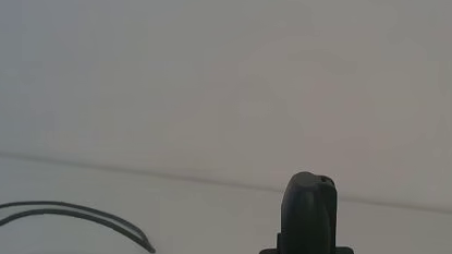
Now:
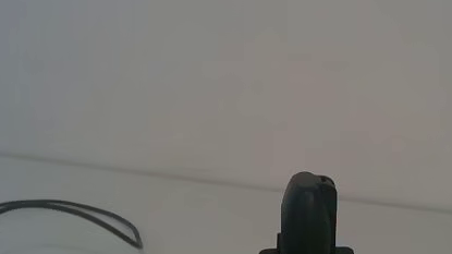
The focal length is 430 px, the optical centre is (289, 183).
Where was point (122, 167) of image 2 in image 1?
[128, 171]
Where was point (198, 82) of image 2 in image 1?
[201, 87]
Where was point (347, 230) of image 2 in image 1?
[348, 230]
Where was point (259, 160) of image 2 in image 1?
[262, 163]
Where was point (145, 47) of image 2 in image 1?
[148, 54]
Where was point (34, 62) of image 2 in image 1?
[40, 70]
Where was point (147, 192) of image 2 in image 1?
[153, 196]
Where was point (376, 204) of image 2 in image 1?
[378, 204]
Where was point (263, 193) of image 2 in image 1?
[266, 195]
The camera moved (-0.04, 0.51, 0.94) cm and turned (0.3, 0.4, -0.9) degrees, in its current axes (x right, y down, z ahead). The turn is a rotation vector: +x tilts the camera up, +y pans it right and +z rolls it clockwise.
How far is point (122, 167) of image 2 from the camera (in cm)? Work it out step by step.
In image 1: (128, 171)
Lens distortion: small
Corrected for the turn = (128, 171) rotated by (-0.3, -0.4, 0.9) degrees = (125, 171)
Shift in y = 171 - 167 = 4 px, too small to triangulate
Estimated depth ≈ 63.1 cm
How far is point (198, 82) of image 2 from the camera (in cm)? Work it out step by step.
In image 1: (201, 87)
Lens distortion: small
Corrected for the turn = (201, 87) rotated by (-0.3, -0.4, 0.9) degrees = (199, 88)
Shift in y = 88 - 82 = 6 px, too small to triangulate
Estimated depth ≈ 54.5 cm
